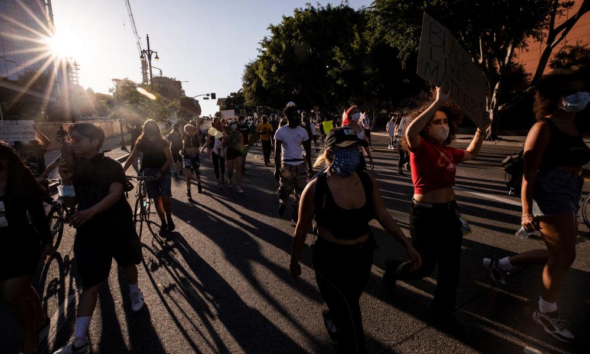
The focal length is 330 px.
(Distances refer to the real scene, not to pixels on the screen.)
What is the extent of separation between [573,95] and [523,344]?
1966mm

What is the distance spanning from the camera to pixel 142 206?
18.3 ft

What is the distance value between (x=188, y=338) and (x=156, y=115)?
3276cm

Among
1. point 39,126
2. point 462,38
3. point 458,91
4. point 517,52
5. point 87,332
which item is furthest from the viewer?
point 517,52

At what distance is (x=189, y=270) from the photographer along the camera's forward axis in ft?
14.0

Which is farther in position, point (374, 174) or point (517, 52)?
point (517, 52)

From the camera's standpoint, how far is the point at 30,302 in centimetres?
262

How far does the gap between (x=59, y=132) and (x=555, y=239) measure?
8129 mm

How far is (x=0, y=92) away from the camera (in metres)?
30.8

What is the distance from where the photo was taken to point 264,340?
2844mm

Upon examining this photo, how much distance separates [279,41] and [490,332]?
42.6 m

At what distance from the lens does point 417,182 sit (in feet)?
9.23

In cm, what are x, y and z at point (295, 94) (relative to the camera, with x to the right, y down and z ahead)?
(8, -1183, 4669)

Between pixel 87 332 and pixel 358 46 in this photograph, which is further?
pixel 358 46

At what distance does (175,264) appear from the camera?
4.47 metres

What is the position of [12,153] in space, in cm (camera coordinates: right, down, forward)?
(-227, -19, 263)

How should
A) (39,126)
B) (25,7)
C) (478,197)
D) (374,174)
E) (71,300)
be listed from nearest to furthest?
(71,300), (478,197), (374,174), (39,126), (25,7)

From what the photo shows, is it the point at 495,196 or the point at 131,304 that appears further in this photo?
the point at 495,196

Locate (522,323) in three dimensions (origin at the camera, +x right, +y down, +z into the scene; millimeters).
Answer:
(1988, 1275, 2855)

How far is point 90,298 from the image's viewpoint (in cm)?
270

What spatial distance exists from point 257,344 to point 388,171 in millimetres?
8465

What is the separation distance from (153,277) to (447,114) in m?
3.81

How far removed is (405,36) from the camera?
17.7 meters
